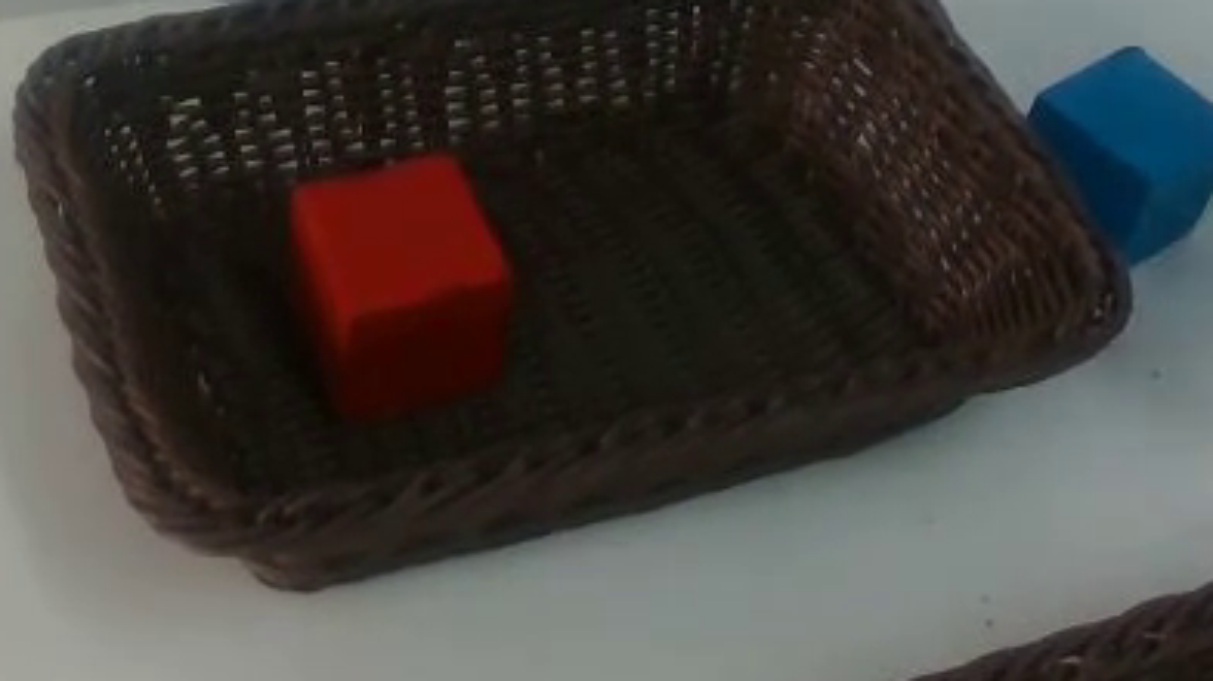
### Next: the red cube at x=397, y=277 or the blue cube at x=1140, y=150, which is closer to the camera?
The red cube.

